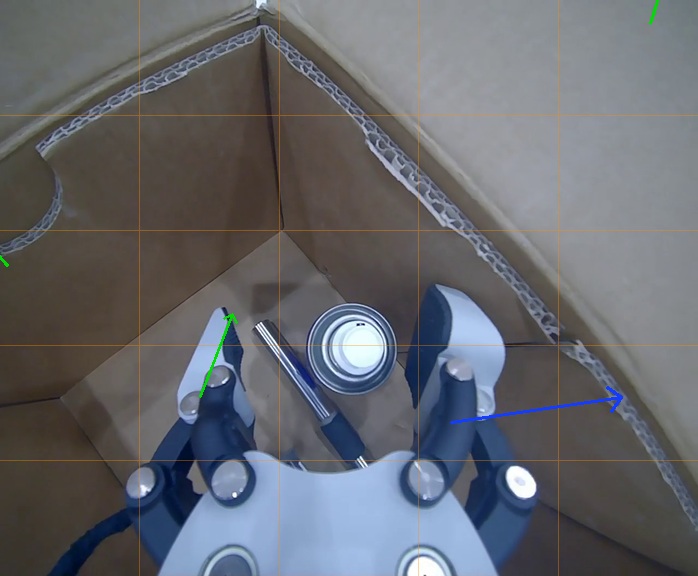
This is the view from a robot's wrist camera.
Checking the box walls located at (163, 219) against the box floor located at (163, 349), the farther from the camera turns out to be the box floor.
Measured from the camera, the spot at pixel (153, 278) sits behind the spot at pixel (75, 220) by 6.3 centimetres.
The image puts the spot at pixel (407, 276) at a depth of 13.4 centimetres.
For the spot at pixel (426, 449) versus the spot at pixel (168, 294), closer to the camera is the spot at pixel (426, 449).
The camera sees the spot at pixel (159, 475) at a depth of 6.6 centimetres.
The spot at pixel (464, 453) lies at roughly 6.5 centimetres from the camera.
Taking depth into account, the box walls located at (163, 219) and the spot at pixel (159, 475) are 12.0 centimetres apart.
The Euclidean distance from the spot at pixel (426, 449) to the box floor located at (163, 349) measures 21.1 centimetres.
